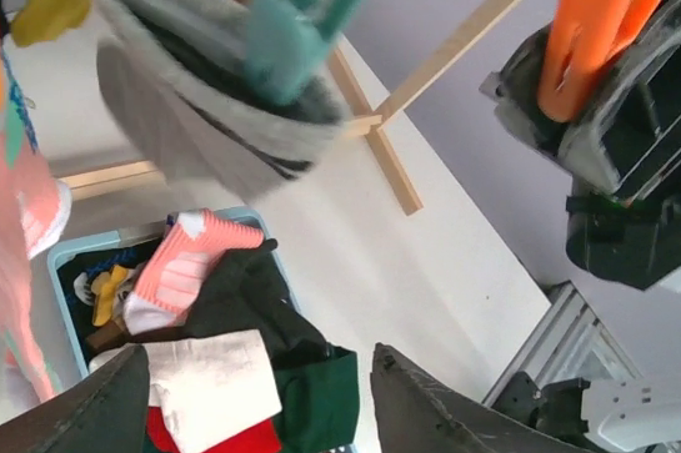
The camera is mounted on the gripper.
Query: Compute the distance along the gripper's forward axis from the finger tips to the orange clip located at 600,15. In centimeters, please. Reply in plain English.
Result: The forward offset of the orange clip located at 600,15 from the gripper's fingertips along the gripper's axis is 6.7 centimeters.
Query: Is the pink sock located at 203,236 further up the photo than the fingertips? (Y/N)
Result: Y.
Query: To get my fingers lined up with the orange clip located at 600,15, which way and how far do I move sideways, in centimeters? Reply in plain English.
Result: For the fingers to line up with the orange clip located at 600,15, the hand should shift 9.2 centimeters to the right.
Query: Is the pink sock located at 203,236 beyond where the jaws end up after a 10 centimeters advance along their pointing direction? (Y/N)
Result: Y
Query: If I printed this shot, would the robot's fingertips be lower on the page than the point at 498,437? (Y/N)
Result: N.
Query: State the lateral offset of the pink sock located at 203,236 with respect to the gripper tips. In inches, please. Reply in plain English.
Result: Laterally, the pink sock located at 203,236 lies away from the gripper tips by 2.0 inches to the left.
